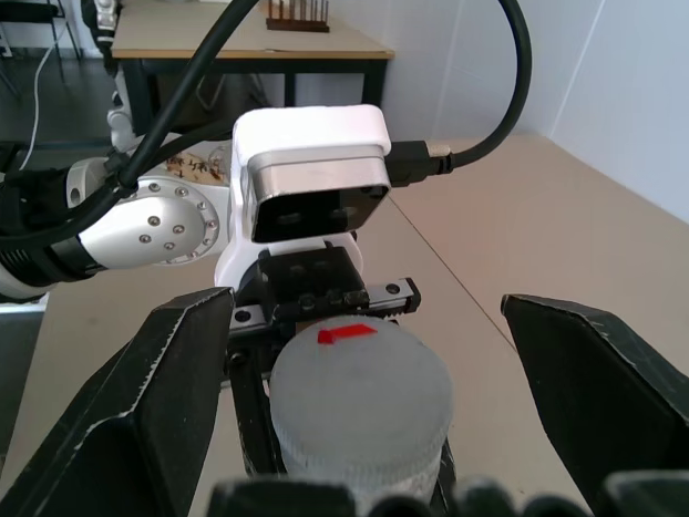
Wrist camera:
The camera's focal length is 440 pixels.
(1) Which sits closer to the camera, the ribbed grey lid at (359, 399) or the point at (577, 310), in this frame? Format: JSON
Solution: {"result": "point at (577, 310)"}
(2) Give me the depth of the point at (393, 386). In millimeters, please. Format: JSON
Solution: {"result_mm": 111}
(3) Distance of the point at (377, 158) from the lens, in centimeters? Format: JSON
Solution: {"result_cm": 13.1}
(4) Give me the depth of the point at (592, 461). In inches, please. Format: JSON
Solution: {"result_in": 2.9}
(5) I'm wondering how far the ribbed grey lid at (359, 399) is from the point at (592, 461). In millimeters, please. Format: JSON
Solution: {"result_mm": 51}
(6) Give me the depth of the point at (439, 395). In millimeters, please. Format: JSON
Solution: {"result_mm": 110}
